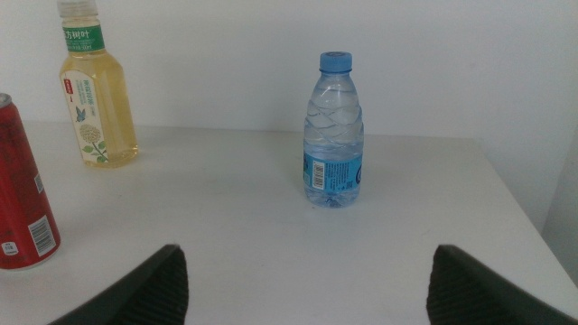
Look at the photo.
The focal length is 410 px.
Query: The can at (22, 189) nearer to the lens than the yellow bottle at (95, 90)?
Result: Yes.
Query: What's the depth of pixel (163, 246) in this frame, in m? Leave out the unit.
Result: 0.39
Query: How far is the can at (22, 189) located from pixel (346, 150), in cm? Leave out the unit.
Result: 29
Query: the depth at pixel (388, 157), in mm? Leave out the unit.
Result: 569
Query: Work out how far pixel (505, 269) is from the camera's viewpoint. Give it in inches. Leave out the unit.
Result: 14
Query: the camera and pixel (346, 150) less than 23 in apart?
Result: Yes.
